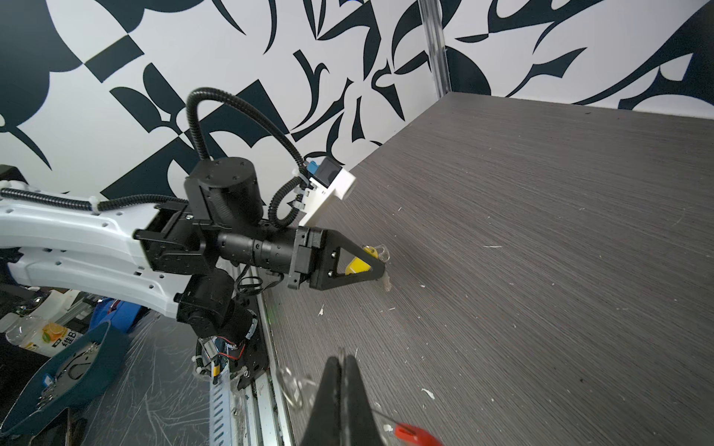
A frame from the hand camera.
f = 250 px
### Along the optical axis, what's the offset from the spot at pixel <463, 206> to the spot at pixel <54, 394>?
0.136 m.

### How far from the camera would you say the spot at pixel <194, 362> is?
0.486 m.

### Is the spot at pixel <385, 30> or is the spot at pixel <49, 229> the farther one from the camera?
The spot at pixel <385, 30>.

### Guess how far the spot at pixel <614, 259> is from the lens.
0.297 m.

